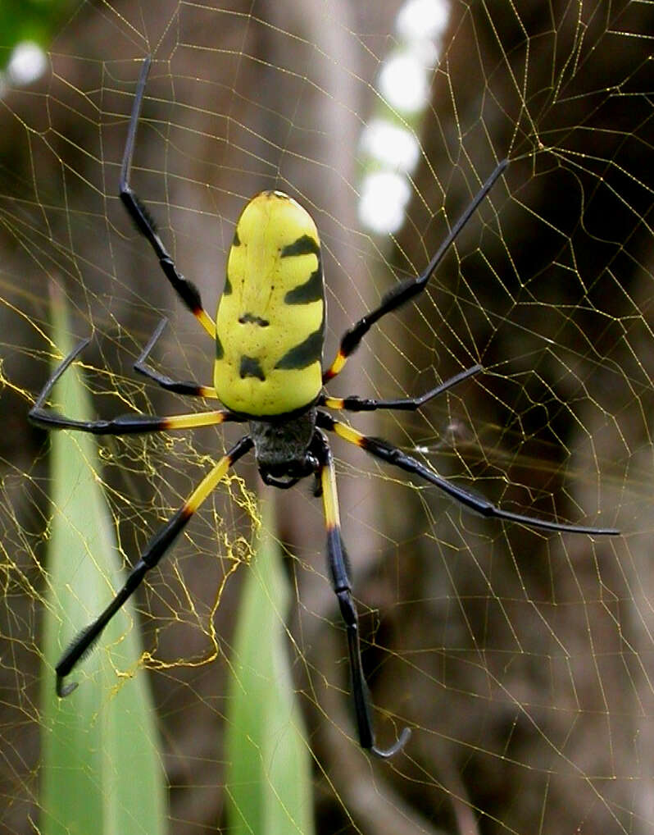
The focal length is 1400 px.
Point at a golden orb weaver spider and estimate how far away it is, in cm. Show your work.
Location: (274, 393)
Edge pixels: (149, 62), (374, 754)
Span in the image = √((374 - 149)² + (754 - 62)²) = 728 px
Actual span ≈ 7.9 cm
Distance = focal length · actual span / span in the image = 1400 · 7.9 / 728 = 15.2 cm
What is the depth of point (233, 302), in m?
0.143
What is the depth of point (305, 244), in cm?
14.2
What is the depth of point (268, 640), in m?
0.153
